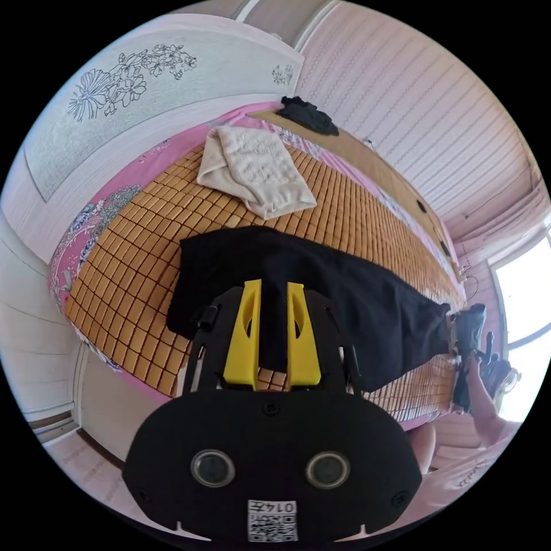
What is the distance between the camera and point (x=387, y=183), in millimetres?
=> Close to 914 millimetres.
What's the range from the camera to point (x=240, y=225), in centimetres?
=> Depth: 37.2 centimetres.
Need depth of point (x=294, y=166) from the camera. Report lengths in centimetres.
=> Somewhere near 47.3 centimetres.
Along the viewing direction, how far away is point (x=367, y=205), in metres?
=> The camera is 0.634 metres from point (x=367, y=205).
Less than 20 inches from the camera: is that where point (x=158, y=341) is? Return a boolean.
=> True
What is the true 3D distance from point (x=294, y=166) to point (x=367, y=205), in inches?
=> The distance is about 15.5 inches.
